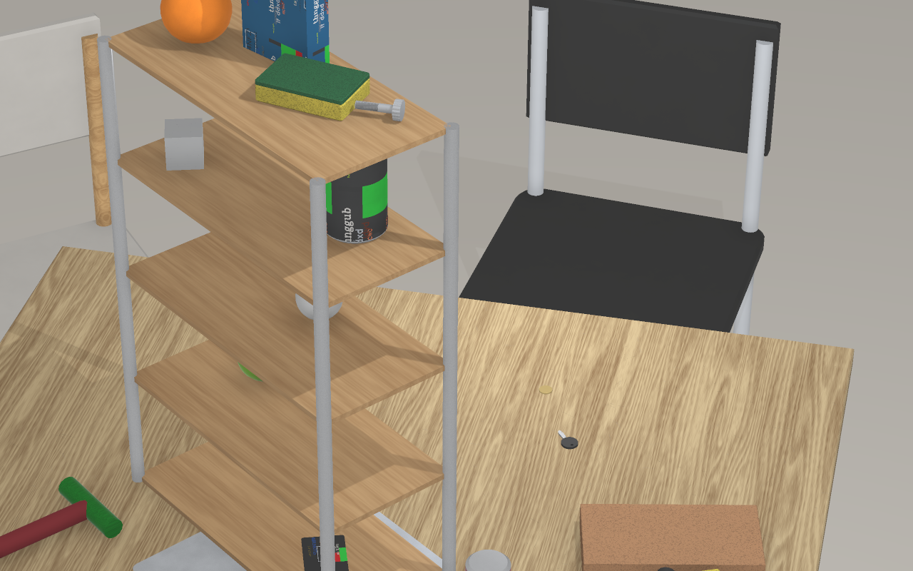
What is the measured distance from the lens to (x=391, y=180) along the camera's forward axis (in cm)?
542.0

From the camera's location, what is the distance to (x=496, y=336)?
3.611m

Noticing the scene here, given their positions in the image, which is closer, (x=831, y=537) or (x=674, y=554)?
(x=674, y=554)

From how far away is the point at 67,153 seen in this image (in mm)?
5504

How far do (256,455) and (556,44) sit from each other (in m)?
1.428

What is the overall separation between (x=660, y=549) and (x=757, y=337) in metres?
0.535

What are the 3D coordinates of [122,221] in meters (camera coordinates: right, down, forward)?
(-0.402, -0.077, 3.114)

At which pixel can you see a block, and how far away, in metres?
(184,144), 3.029 metres

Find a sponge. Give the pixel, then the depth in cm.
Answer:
(312,86), 283.9 cm

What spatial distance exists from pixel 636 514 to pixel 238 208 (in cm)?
65.5

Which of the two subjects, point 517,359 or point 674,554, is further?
point 517,359

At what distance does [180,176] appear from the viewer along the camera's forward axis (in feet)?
9.959

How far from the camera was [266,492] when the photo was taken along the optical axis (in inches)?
130.11

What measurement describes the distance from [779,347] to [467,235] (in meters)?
1.716

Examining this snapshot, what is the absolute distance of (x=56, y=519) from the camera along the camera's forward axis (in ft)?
10.598

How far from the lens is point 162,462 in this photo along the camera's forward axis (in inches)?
132.54

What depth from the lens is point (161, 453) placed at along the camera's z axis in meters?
3.383

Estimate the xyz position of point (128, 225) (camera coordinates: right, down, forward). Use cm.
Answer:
(-66.8, -12.3, 526.7)

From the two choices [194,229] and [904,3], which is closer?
[194,229]
